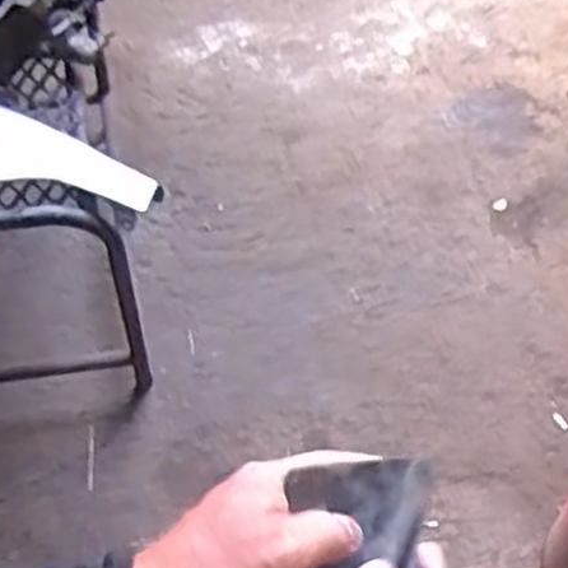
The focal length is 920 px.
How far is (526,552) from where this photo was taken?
1460mm

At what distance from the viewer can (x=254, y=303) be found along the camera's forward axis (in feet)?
5.698

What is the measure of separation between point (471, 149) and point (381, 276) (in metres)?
0.405

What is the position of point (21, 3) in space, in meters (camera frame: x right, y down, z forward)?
(-0.339, -0.357, 1.260)

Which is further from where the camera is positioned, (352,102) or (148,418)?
(352,102)

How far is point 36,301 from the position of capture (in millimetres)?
1740

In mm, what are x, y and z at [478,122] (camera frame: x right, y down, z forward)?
(419, -341, 2051)

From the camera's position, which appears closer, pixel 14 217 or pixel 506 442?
pixel 14 217

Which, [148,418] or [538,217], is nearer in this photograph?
[148,418]

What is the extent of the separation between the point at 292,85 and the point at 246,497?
1773mm

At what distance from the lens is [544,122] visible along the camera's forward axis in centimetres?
205.1

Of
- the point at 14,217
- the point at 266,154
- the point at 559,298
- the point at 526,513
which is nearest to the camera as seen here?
the point at 14,217

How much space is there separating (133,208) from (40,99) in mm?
270

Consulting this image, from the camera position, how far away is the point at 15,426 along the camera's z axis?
1587 mm

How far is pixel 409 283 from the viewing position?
1.781 meters

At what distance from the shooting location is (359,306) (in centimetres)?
174.4

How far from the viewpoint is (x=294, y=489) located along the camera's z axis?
1.359 feet

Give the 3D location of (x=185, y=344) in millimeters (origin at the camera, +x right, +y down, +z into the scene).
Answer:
(-179, 111, 1674)

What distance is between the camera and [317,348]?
168.4 centimetres

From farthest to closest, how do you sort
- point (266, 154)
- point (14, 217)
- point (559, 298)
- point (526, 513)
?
1. point (266, 154)
2. point (559, 298)
3. point (526, 513)
4. point (14, 217)

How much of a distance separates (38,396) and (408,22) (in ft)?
4.118

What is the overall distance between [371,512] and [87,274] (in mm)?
1411

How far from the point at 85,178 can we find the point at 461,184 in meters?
0.950
